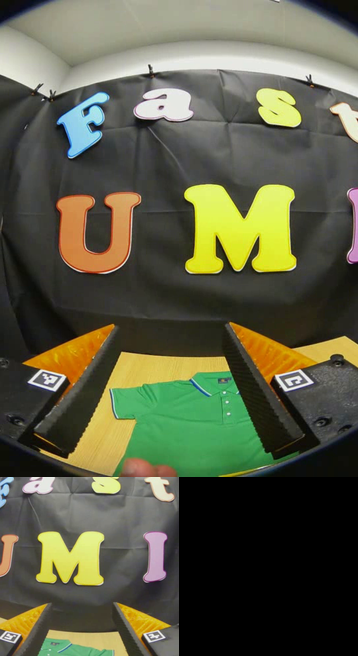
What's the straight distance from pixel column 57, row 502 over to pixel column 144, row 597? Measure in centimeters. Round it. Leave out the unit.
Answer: 80
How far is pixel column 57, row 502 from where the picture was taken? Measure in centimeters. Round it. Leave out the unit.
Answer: 66
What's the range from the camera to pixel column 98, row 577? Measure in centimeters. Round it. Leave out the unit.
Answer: 63
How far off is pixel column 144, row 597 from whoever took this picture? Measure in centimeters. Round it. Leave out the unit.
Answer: 64
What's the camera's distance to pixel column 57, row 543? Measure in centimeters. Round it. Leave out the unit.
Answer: 64
